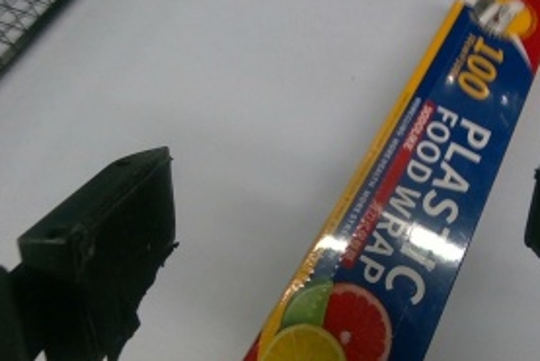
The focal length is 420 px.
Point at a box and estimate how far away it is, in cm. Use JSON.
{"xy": [349, 326], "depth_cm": 14.6}
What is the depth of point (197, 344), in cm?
19.1
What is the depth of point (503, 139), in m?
0.188
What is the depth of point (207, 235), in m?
0.215
